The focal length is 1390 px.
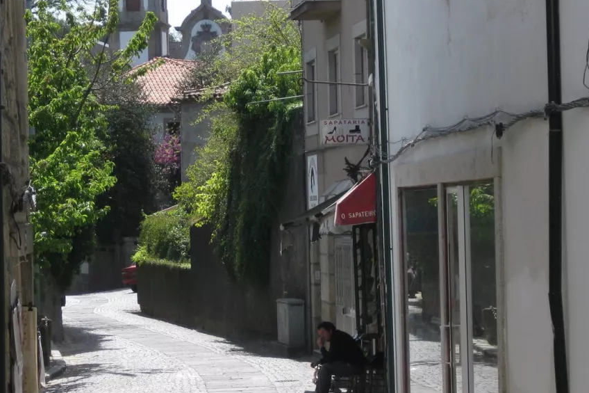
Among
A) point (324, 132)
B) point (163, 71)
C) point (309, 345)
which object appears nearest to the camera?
point (324, 132)

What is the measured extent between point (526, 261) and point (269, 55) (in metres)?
21.1

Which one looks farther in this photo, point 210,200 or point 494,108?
point 210,200

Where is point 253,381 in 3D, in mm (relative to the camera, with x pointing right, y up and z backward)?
(-620, -2763, -20909)

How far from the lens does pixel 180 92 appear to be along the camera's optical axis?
186ft

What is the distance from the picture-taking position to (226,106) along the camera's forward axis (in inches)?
1162

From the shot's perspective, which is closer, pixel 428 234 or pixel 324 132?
pixel 428 234

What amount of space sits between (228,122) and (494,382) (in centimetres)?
2144

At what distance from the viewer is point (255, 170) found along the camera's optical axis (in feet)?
93.6

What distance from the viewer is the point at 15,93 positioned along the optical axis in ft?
44.0

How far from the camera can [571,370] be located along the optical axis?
311 inches

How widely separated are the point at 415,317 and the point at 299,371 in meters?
10.7

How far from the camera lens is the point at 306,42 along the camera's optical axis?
90.1 feet

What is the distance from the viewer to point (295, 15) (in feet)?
85.1

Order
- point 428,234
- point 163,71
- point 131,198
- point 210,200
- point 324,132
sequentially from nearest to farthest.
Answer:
point 428,234
point 324,132
point 210,200
point 131,198
point 163,71

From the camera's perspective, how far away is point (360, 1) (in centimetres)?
2378

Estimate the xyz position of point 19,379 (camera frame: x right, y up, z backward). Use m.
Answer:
(-2.17, -1.44, -10.96)

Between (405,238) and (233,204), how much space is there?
17.6 meters

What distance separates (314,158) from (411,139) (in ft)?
43.9

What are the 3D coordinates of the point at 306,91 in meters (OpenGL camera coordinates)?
(0.23, 2.02, -26.70)

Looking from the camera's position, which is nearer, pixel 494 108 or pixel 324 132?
pixel 494 108

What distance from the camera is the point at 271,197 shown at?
1110 inches

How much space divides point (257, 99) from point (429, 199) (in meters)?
17.3
